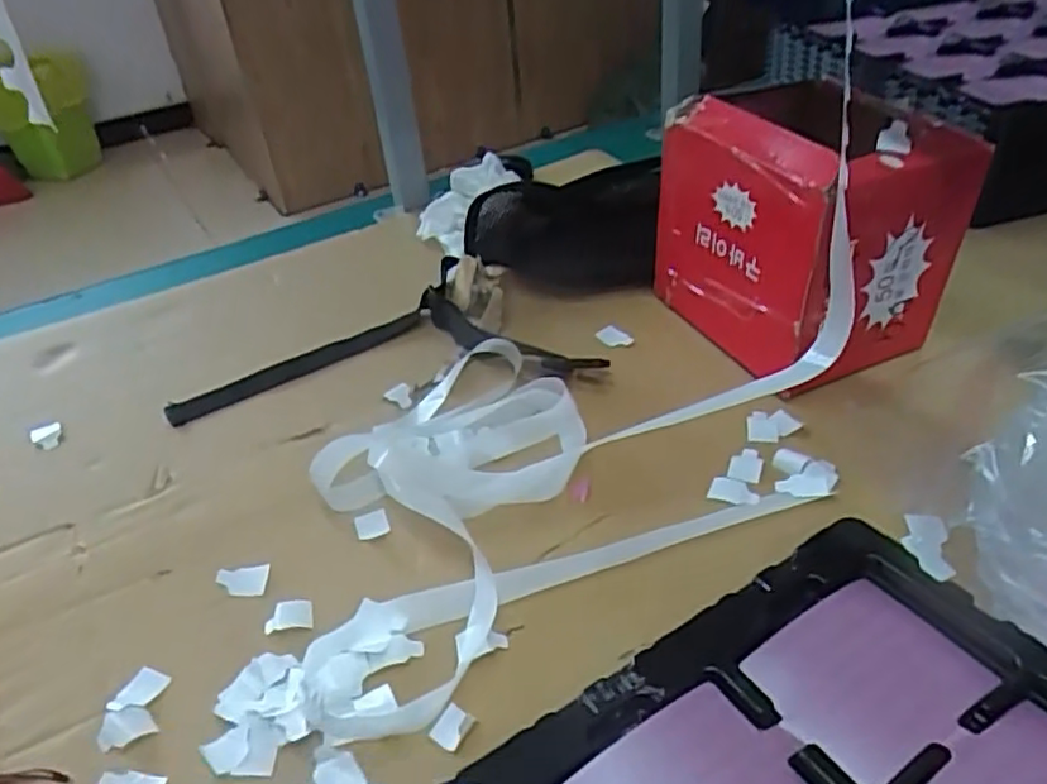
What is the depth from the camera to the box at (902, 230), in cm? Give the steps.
Opposite edges: (659, 187), (982, 187)
Physical span parallel to the image plane ≈ 22.1 cm
Span in pixels = 982 - 659 = 323 px
Focal length ≈ 800 px
Distance = focal length * physical span / span in pixels = 800 * 22.1 / 323 = 54.7 cm
